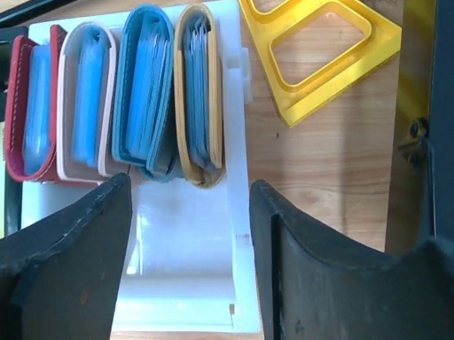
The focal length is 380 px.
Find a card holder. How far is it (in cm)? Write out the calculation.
Position in the image: (199, 97)
Opposite edges: (196, 4), (200, 186)
Apparent size = √((200 − 196)² + (186 − 4)²) = 182 px
True size ≈ 8.8 cm
Depth = focal length × true size ÷ apparent size = 380 × 8.8 ÷ 182 = 18.4 cm
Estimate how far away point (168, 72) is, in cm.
17.2
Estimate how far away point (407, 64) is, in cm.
18.0
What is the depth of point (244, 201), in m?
0.184
